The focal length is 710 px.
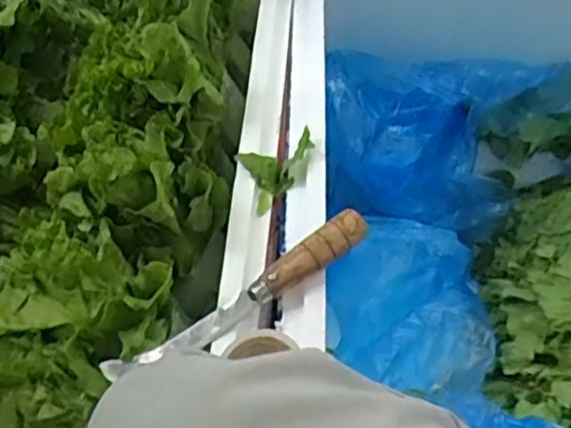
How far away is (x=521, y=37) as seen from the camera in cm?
84.5

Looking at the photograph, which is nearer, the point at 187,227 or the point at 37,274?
the point at 37,274

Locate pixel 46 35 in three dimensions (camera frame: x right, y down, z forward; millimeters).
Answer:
(-238, -177, 705)

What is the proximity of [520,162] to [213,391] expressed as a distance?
63.5 centimetres

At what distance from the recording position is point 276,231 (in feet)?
1.84

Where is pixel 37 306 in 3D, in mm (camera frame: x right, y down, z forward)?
(-173, 65, 493)

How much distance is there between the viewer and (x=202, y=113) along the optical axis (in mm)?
602

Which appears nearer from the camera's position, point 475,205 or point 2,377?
point 2,377

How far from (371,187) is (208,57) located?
0.21m

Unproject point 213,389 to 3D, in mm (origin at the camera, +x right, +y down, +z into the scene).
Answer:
(-31, 75, 305)

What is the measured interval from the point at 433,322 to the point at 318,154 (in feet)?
0.61

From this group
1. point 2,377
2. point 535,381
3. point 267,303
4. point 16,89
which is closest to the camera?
point 2,377

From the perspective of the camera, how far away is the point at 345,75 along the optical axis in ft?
2.47

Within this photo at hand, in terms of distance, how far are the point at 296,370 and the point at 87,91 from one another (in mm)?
339

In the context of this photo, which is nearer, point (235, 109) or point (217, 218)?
point (217, 218)

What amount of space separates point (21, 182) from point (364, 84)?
13.97 inches

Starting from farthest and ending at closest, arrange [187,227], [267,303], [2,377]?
[187,227] > [267,303] > [2,377]

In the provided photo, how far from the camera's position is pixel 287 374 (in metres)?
0.33

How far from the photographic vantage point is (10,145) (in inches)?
23.24

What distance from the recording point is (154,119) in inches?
22.08

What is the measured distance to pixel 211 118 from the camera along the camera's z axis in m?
0.60

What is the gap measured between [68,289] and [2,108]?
202 millimetres

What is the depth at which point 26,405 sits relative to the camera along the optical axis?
0.45 metres
